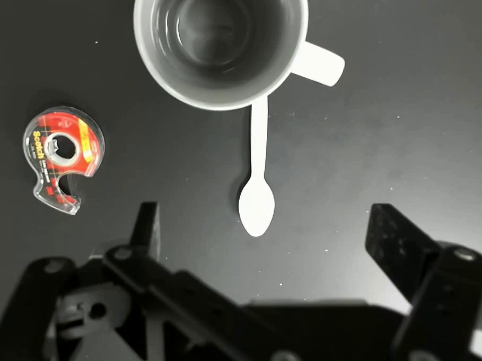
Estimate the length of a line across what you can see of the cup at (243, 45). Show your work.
Real size ≈ 9.7 cm
Endpoints: (137, 45), (315, 45)
Size in the image = 315 - 137 = 178 px
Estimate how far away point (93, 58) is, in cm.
31.8
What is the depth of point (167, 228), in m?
0.369
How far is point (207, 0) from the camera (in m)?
0.294
